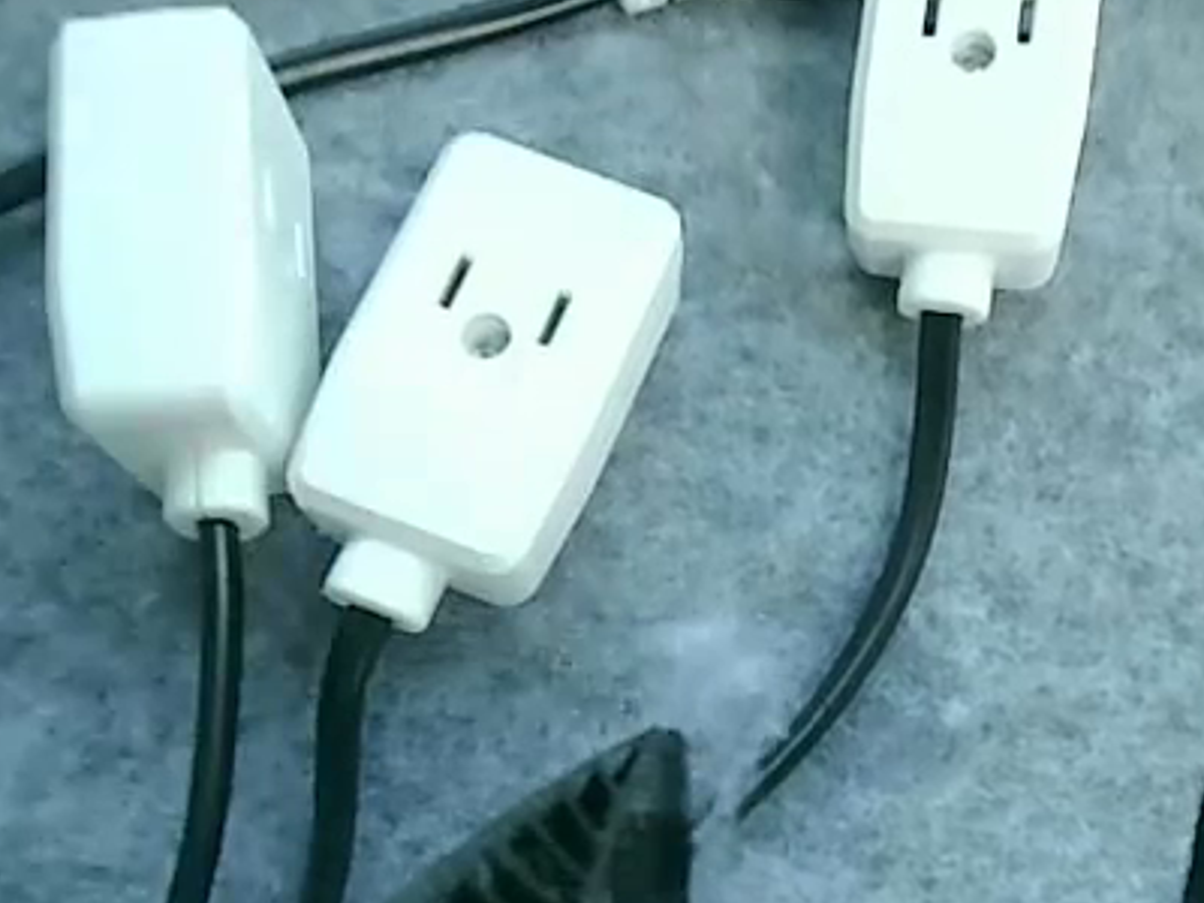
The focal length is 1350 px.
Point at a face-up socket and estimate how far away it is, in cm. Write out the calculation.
Pixel: (489, 365)
Opposite edges: (378, 609), (578, 168)
Size in the image = √((578 - 378)² + (609 - 168)²) = 484 px
Physical size ≈ 5.6 cm
Distance from the camera = focal length · physical size / size in the image = 1350 · 5.6 / 484 = 15.6 cm
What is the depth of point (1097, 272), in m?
0.187
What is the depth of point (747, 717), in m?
0.159
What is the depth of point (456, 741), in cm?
15.3
